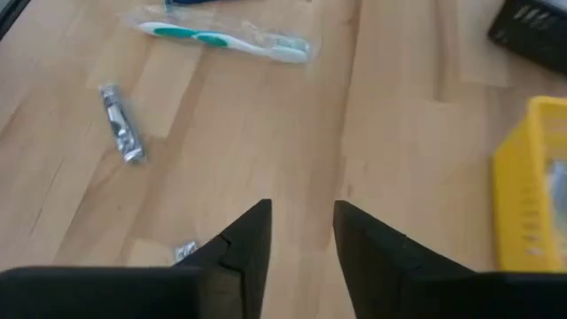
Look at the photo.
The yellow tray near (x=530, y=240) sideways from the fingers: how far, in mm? right: 129 millimetres
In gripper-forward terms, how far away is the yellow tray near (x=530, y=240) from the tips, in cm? 3.9 centimetres
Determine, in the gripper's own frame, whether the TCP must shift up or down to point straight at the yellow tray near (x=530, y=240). down
